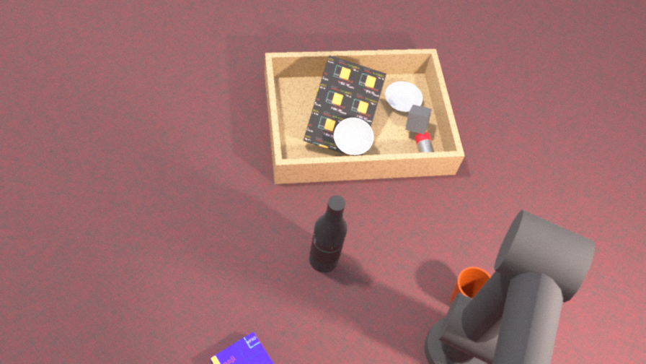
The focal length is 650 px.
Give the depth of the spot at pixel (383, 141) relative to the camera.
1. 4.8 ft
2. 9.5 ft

1

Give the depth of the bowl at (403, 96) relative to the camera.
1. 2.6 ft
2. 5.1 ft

2

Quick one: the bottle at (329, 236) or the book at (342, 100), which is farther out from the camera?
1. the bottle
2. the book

2

